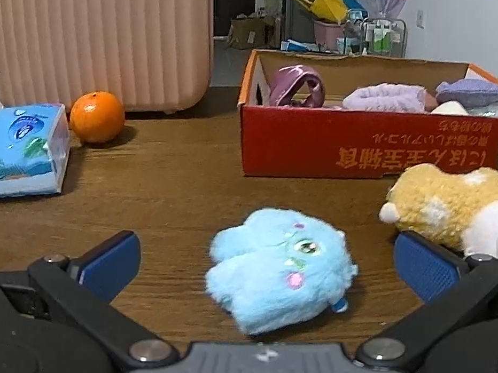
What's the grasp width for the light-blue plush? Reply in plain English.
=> Around 85 mm across.
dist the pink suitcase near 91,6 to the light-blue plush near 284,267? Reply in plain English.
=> approx 376 mm
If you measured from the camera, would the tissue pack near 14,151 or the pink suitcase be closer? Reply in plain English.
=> The tissue pack is closest.
